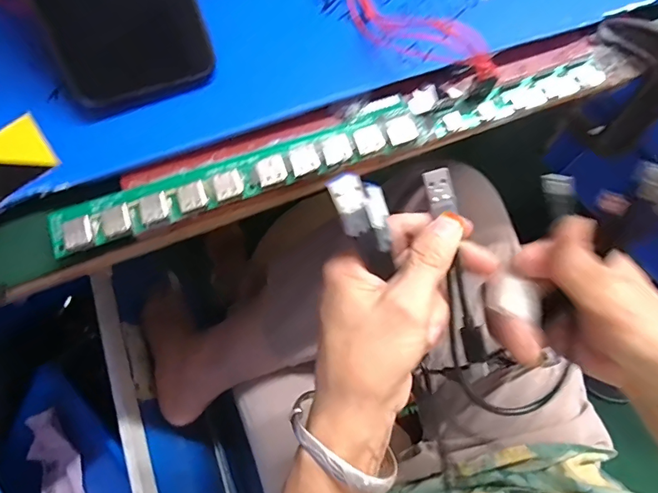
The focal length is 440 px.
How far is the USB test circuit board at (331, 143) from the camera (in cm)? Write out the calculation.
Edge pixels: (49, 232), (598, 61)
True span ≈ 31.2 cm
Span in pixels = √((598 − 49)² + (232 − 61)²) = 575 px
Depth = focal length × true span ÷ span in pixels = 440 × 31.2 ÷ 575 = 23.9 cm
